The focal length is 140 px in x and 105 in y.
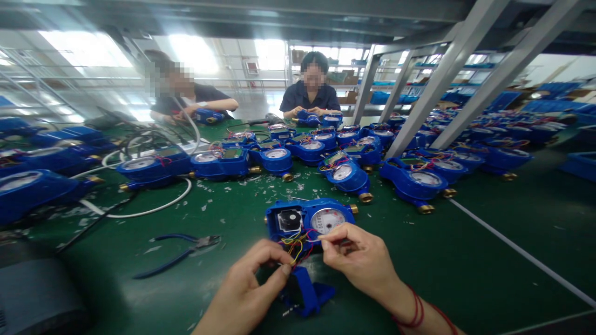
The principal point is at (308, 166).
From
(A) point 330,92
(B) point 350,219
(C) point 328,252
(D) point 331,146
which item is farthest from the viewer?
(A) point 330,92

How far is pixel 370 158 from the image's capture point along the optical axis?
442 mm

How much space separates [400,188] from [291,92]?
3.618 feet

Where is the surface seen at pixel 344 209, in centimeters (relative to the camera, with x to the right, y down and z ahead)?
(6.0, 9.7, 24.3)

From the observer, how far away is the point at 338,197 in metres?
0.390

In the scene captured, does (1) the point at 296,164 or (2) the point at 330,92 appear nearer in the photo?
(1) the point at 296,164

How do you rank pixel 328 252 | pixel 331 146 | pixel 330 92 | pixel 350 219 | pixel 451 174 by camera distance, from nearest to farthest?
pixel 328 252, pixel 350 219, pixel 451 174, pixel 331 146, pixel 330 92

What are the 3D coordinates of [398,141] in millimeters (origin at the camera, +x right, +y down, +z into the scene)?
(268, -101, 431)

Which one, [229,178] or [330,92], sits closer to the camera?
[229,178]

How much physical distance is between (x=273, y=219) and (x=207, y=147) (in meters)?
0.559

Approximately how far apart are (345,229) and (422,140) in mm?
581

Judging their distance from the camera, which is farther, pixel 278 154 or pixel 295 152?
pixel 295 152

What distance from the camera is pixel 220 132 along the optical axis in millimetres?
767

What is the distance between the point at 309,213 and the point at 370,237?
10.0cm

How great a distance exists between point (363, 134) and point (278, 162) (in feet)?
1.382

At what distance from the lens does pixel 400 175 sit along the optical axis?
0.355m

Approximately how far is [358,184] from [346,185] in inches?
1.24

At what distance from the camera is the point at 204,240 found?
0.281 meters

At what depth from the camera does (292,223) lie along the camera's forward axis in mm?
255

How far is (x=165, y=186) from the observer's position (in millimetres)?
421

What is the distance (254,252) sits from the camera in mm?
184

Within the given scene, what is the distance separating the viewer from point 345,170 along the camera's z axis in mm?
374

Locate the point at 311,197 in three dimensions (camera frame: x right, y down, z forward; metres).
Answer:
(0.008, 0.111, 0.391)
